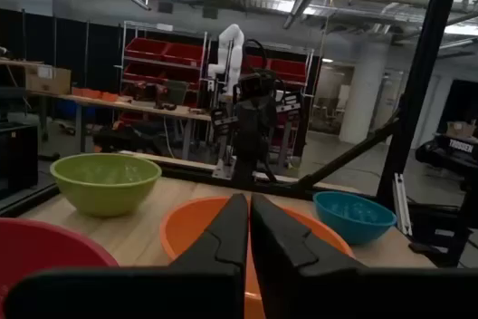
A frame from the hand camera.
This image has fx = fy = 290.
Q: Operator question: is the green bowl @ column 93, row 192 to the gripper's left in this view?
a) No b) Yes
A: b)
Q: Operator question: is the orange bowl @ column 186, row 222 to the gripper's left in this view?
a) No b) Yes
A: b)
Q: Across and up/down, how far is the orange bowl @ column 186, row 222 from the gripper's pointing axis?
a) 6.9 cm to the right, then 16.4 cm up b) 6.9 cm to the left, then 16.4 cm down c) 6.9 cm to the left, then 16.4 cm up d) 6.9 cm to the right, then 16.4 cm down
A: b)
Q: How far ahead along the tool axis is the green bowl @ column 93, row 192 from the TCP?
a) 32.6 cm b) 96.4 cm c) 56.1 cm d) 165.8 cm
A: a)
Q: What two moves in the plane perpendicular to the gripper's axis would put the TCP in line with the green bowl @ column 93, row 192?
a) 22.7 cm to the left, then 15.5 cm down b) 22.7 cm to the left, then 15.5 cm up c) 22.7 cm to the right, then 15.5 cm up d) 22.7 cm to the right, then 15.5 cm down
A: a)
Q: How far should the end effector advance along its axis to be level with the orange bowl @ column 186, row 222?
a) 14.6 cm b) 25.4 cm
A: b)
